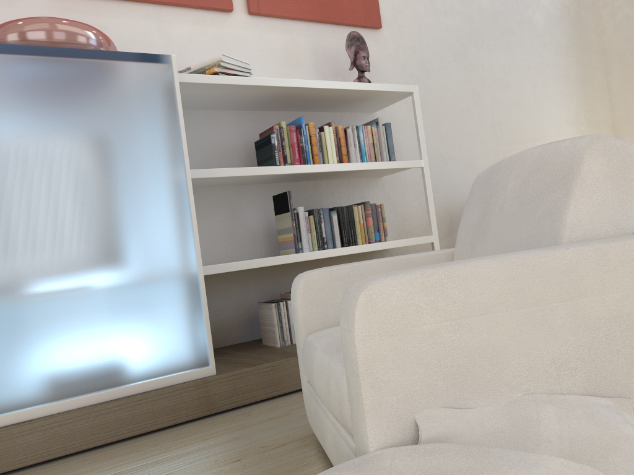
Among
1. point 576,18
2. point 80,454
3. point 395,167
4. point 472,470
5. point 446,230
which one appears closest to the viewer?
point 472,470

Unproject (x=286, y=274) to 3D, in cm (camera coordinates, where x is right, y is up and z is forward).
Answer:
(-19, -23, 333)

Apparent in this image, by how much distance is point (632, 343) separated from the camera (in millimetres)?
1192

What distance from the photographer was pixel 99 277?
7.06 ft

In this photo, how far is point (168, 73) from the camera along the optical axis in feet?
7.74

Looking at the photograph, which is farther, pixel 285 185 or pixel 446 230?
pixel 446 230

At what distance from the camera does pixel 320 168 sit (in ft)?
9.75

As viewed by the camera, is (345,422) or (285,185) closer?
(345,422)

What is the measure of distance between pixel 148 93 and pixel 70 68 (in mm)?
304

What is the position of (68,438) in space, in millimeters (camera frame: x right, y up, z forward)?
(-916, -740, 2022)

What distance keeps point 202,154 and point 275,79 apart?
614 mm

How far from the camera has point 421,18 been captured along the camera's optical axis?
4.07m

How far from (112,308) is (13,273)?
37 cm

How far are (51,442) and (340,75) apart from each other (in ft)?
8.89

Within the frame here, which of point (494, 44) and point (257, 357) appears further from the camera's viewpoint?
point (494, 44)

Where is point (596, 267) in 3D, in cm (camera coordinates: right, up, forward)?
(60, -6, 118)

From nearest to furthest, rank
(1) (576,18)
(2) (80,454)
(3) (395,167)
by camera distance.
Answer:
(2) (80,454) < (3) (395,167) < (1) (576,18)

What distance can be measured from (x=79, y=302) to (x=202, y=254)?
39.8 inches

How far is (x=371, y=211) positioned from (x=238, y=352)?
109 cm

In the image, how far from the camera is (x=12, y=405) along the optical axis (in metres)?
1.97

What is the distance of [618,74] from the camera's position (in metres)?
5.11

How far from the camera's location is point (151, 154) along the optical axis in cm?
230

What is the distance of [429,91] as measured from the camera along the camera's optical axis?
4.05 meters
